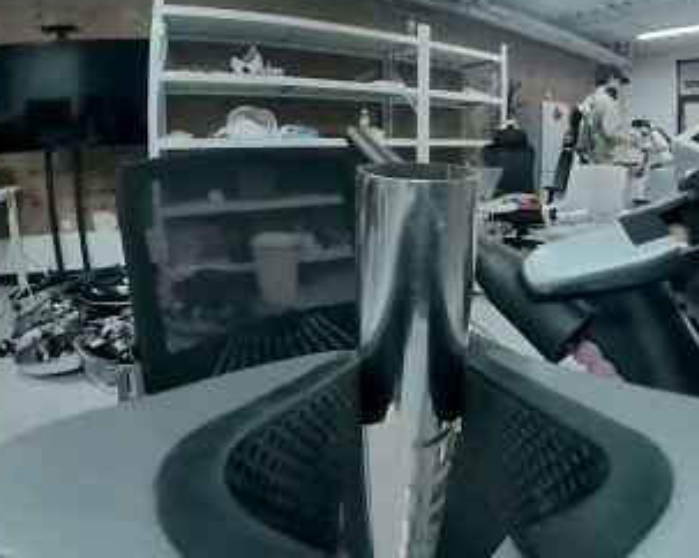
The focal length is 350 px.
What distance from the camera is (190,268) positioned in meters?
0.64

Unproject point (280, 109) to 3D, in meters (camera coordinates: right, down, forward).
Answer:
(-0.660, -1.473, 2.884)

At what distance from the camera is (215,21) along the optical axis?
2.02m

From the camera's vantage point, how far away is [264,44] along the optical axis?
262.5cm

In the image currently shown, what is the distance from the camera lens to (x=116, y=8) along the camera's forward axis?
6.919 ft

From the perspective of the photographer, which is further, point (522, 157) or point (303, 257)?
point (522, 157)

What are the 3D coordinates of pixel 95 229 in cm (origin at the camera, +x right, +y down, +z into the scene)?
(-206.1, -29.5, 261.0)

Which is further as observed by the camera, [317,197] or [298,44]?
[298,44]

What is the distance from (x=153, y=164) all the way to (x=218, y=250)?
20.0cm

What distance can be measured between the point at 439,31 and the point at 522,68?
4.942ft

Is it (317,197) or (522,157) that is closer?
(317,197)

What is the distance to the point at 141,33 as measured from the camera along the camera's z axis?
7.426 ft

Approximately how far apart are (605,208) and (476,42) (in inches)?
106.05

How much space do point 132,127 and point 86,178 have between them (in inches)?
24.98

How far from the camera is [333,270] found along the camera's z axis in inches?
30.20

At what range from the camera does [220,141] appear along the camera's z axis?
2.26 metres

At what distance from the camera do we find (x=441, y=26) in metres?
3.22

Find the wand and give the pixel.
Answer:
(414, 386)
